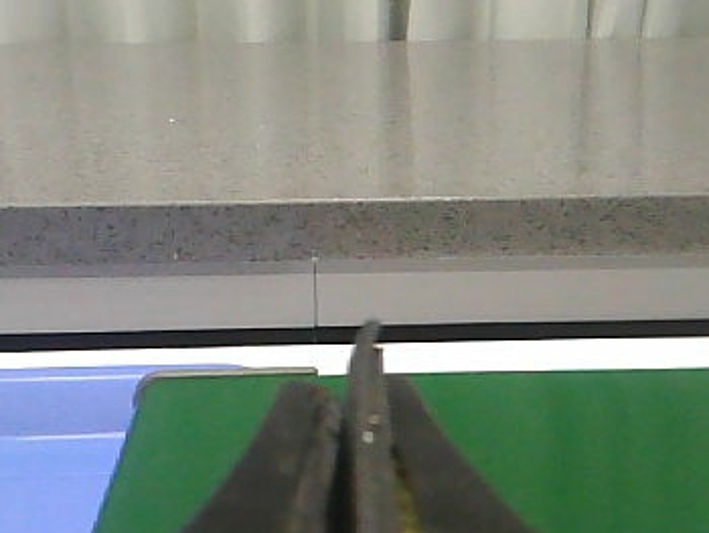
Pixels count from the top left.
<question>Does pixel [108, 406] appear closer to the camera than pixel [596, 246] in this picture? (Y/N)</question>
<answer>Y.</answer>
<question>Estimate how far from the lens the green conveyor belt @ [663, 485] is. (Unit: inches) Leave out the unit.</question>
<answer>14.3</answer>
<question>Does pixel [592, 41] lie farther from the camera than pixel [221, 167]? (Y/N)</question>
<answer>Y.</answer>
<question>Compare the depth of pixel [341, 513] and pixel [556, 7]. Which is farther?</question>
<answer>pixel [556, 7]</answer>
